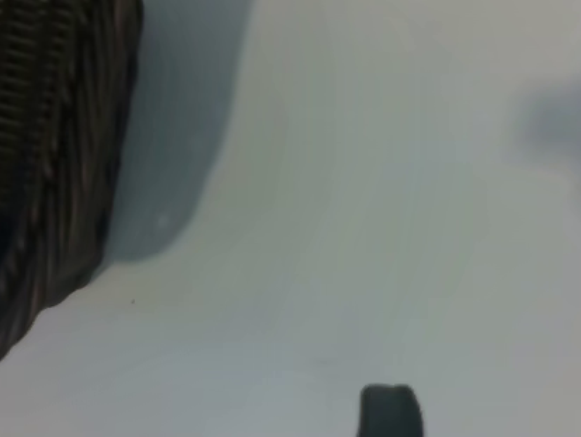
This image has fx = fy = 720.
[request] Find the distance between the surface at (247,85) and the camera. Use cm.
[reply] roughly 33.9 centimeters
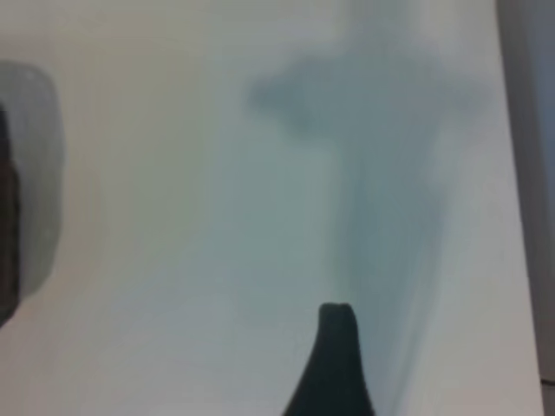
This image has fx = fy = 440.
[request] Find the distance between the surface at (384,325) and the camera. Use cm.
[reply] roughly 36.0 centimeters
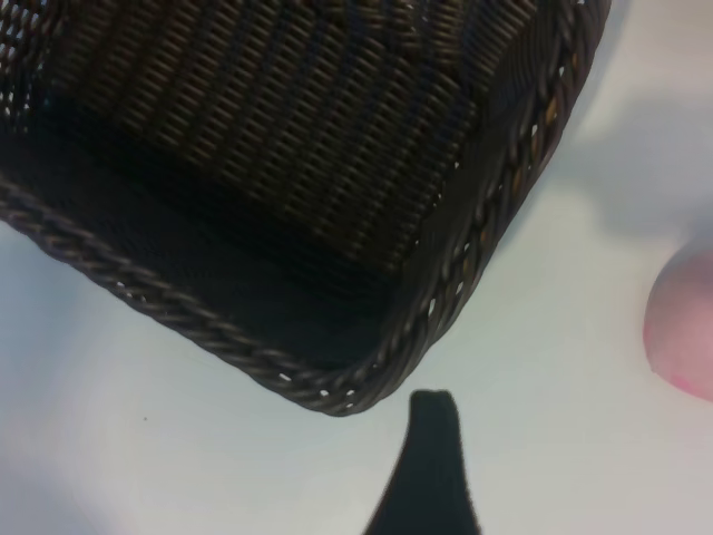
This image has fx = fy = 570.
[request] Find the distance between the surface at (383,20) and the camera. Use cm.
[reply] roughly 31.5 centimeters
